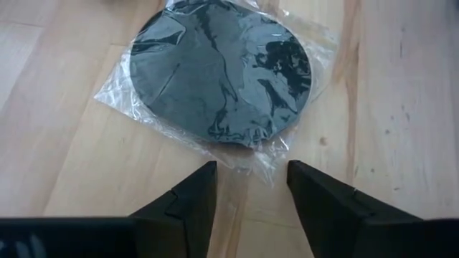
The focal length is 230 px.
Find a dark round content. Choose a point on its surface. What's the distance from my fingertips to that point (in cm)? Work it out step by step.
Where the fingertips would meet: at (253, 170), depth ≈ 10.9 cm
Dark round content: at (220, 68), depth ≈ 10.9 cm
Forward = object depth − fingertip depth = 10.9 − 10.9 = 0.0 cm
Right of the fingertips ≈ -1.5 cm
Down from the fingertips ≈ -4.8 cm
Straight-line distance = √(forward² + right² + down²) = √(0.0² + (-1.5)² + (-4.8)²) = 5.0 cm
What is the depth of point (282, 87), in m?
0.106
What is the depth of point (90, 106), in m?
0.112
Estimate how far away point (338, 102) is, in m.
0.106
